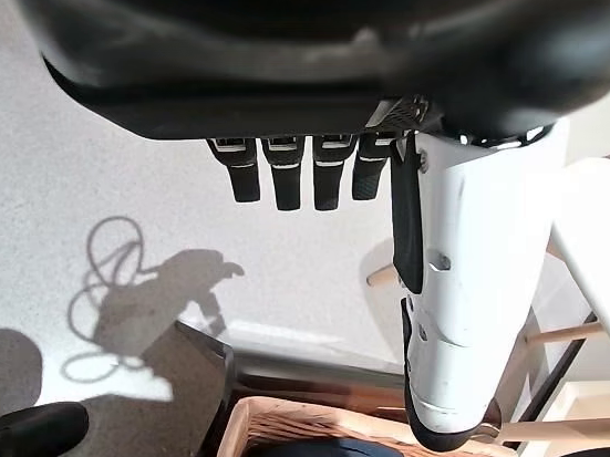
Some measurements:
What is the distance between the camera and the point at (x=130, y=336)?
51.8 cm.

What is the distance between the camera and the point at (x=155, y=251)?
57.6 cm.

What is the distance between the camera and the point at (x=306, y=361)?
27.1 cm.

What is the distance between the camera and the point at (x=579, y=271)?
40.7 cm.

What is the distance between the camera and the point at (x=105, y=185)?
57.8 cm.

